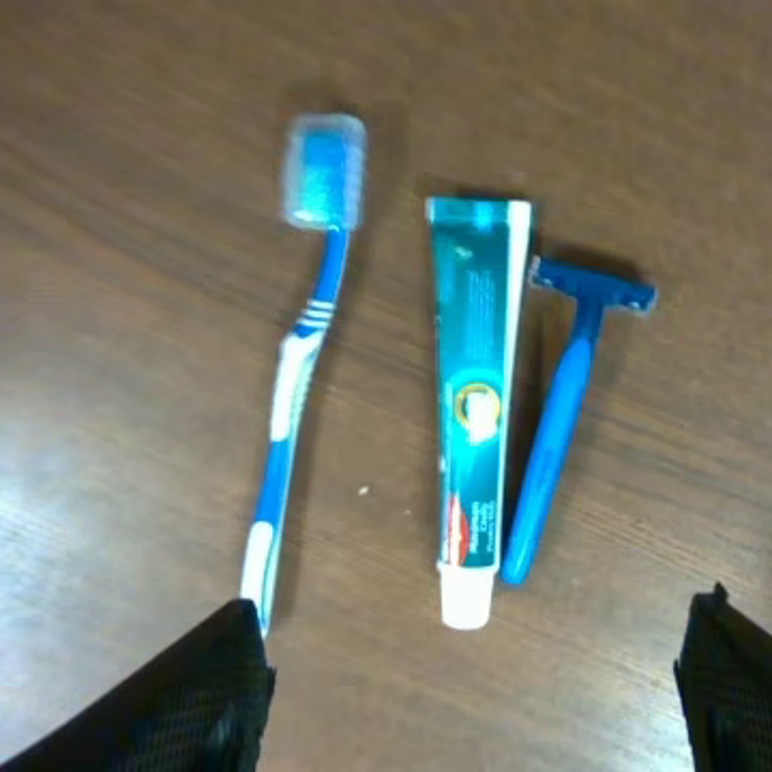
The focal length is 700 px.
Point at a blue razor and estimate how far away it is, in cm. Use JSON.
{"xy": [599, 290], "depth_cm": 23.3}
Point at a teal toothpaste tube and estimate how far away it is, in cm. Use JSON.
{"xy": [481, 226], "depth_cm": 23.2}
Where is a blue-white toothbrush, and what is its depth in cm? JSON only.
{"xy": [322, 170], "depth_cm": 22.6}
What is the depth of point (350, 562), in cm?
25.9
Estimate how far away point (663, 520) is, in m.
0.254
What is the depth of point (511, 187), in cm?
23.9
